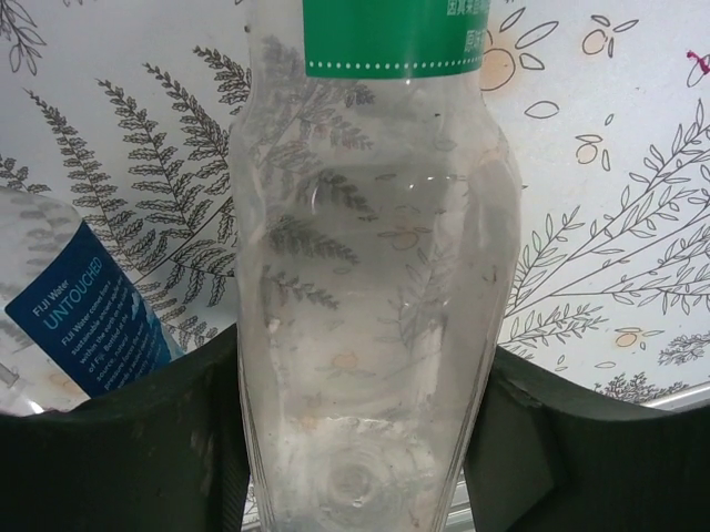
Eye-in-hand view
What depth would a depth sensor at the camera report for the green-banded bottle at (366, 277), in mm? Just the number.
75

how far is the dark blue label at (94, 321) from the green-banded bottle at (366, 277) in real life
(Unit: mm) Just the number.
76

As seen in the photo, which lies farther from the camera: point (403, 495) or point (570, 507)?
point (403, 495)

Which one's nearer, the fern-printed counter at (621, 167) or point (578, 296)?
fern-printed counter at (621, 167)

